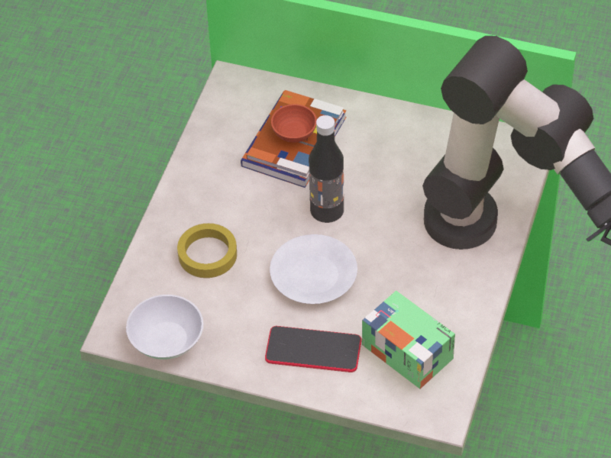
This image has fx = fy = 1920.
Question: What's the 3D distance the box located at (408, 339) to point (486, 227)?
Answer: They're about 0.30m apart.

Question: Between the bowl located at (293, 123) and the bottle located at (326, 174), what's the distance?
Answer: Somewhere around 0.23m.

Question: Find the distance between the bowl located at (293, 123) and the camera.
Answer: Maybe 3.46m.

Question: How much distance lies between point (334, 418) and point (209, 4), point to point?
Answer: Close to 0.84m.

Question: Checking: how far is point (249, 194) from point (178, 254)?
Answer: Straight line: 0.19m.

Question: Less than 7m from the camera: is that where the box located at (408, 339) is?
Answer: Yep.

